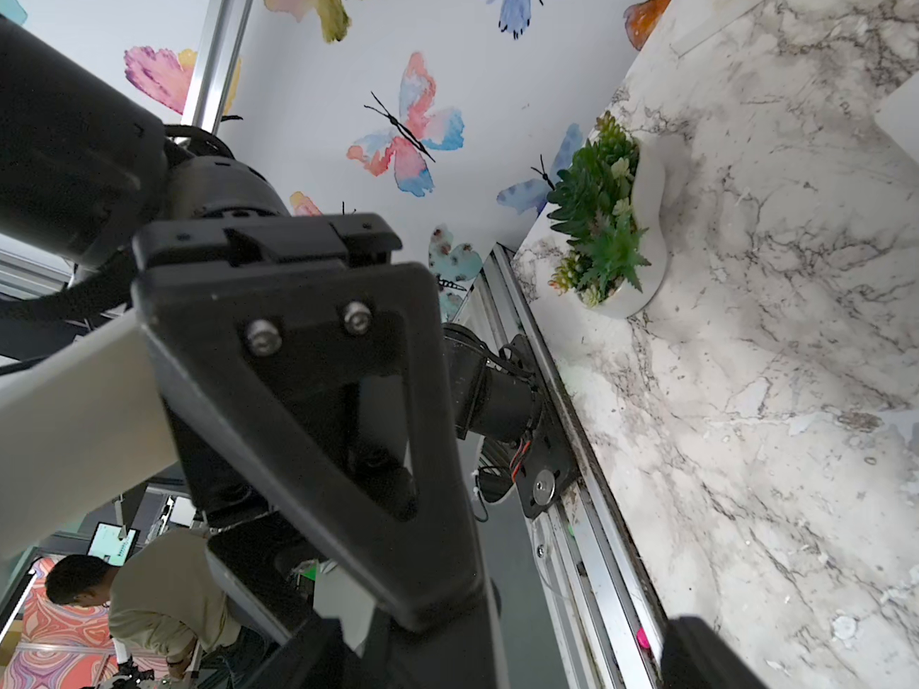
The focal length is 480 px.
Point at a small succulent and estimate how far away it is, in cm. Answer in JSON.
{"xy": [592, 196], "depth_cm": 39.1}
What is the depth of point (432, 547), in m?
0.08
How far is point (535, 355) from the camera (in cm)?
51.8
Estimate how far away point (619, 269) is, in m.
0.37
